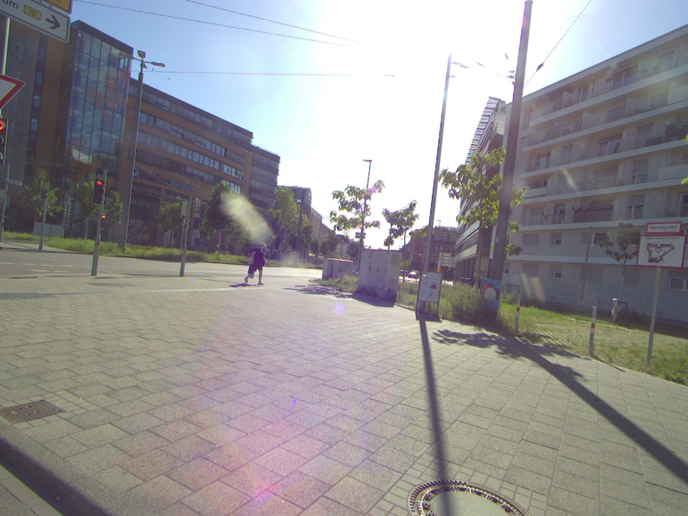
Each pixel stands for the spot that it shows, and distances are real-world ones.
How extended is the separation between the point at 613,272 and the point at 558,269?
5.86 m

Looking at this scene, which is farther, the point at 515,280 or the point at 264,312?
the point at 515,280

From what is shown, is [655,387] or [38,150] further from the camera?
[38,150]

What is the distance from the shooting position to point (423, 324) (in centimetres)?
1064

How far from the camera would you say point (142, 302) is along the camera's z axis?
934cm

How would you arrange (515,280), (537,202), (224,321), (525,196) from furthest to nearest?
(515,280), (537,202), (525,196), (224,321)

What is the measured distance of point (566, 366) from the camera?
7171mm

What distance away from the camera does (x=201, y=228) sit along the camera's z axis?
76.9 m

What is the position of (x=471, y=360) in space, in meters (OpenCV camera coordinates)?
(2.07, 1.59, 6.84)

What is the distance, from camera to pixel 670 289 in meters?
31.8

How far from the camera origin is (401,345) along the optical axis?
293 inches

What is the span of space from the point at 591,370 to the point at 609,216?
34332mm

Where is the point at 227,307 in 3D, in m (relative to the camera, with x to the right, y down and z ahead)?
(-2.72, 1.11, 9.85)

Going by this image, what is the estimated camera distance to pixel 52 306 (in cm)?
767

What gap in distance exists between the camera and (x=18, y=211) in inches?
2305

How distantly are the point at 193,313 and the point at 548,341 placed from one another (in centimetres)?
800

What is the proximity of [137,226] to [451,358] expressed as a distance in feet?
252

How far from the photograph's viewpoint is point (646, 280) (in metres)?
33.3

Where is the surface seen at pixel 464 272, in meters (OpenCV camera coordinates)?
(21.10, 2.52, 74.31)

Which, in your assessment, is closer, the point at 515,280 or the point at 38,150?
the point at 515,280

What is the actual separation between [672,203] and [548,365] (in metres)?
33.5

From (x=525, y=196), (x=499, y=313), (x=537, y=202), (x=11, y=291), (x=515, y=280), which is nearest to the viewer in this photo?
(x=11, y=291)

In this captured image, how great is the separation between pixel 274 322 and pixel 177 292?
488 cm
